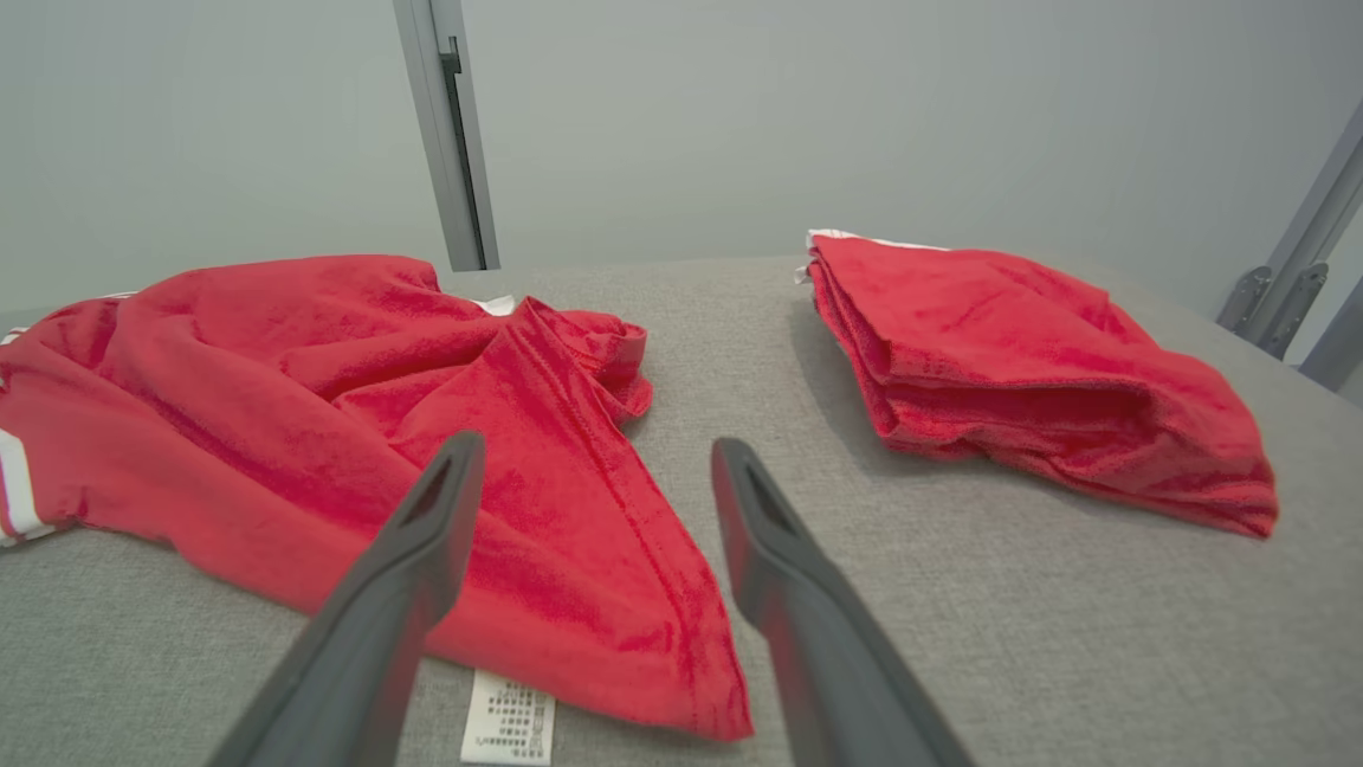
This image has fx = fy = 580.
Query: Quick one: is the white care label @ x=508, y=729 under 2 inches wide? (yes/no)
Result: yes
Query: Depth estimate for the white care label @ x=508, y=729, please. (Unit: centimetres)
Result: Close to 16.3 centimetres.
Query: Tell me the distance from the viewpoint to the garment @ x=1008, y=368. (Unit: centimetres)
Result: I'd estimate 20.7 centimetres.
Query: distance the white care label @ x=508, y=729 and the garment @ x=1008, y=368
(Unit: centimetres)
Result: Approximately 20.9 centimetres.
